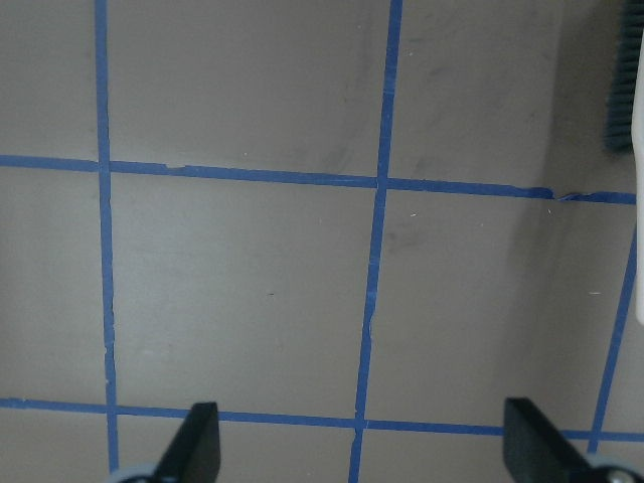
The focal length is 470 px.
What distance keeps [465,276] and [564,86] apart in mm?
184

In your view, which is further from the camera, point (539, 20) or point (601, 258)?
point (601, 258)

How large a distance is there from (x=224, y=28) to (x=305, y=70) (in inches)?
2.92

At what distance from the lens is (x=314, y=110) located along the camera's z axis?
0.399 m

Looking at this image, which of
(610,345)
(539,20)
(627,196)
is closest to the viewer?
(539,20)

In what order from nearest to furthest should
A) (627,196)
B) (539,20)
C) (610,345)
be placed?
1. (539,20)
2. (627,196)
3. (610,345)

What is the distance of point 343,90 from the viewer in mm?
396

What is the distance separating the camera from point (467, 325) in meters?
0.442

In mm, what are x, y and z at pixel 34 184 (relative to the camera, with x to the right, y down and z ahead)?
(-261, -48, 413)

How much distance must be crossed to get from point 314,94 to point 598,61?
0.241 metres

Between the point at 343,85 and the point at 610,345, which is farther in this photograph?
the point at 610,345

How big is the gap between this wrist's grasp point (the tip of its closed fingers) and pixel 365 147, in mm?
284

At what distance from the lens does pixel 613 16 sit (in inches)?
15.08

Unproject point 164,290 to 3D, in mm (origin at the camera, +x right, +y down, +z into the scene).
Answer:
(-153, 49, 434)

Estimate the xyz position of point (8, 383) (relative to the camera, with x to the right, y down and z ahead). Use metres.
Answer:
(-0.315, 0.144, 0.456)

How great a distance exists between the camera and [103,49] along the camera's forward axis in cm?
38.8

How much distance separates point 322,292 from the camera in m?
0.435

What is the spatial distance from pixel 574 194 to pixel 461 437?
0.852ft

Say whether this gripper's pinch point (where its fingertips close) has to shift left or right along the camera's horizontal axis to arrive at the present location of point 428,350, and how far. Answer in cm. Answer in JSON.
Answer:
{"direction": "right", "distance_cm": 8.6}

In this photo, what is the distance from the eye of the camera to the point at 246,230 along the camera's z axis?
422 mm

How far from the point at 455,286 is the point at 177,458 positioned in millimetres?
357

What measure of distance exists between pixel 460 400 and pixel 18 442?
44.9 cm

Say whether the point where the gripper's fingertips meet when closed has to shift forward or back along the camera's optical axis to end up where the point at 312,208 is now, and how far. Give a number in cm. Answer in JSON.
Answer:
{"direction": "forward", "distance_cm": 25.8}

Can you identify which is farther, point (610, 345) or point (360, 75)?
point (610, 345)

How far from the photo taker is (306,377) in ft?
1.488

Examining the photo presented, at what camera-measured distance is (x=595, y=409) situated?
461 mm

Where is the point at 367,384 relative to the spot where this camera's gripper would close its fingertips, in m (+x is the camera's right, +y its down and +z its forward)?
(0.028, 0.083, 0.296)
